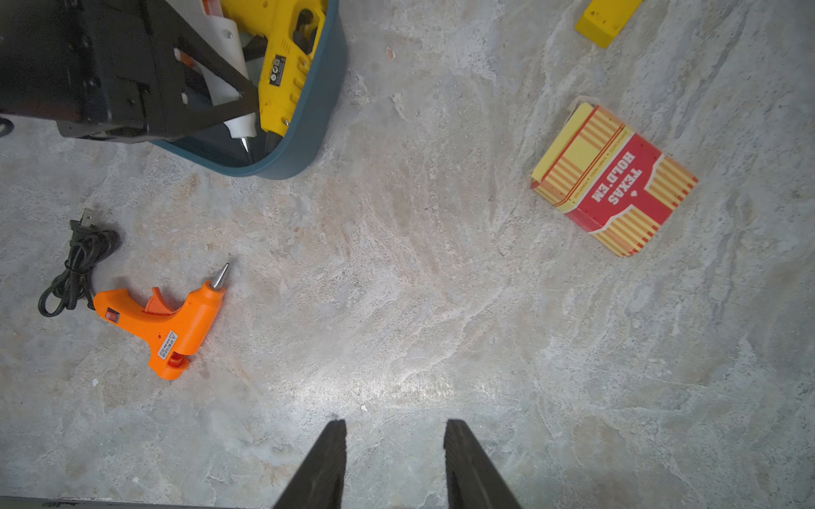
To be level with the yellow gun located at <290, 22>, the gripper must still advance 20.1 centimetres.
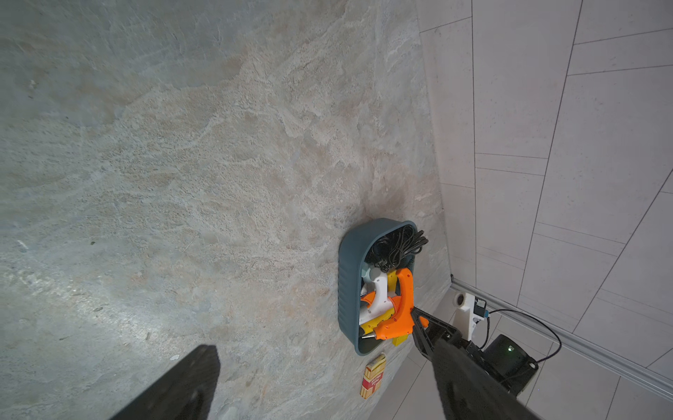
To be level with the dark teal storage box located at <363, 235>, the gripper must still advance 26.9 centimetres.
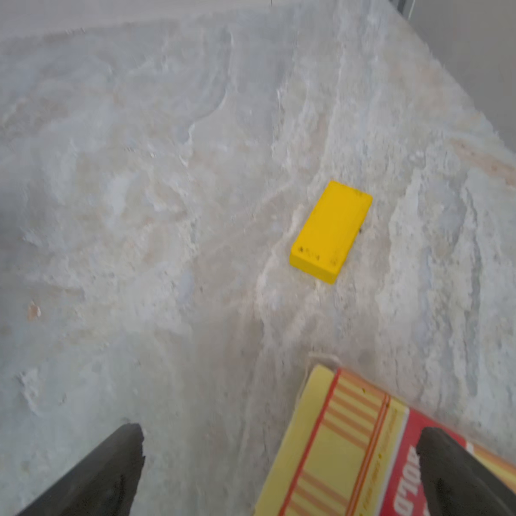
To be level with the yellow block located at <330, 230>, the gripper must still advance 10.6 centimetres.
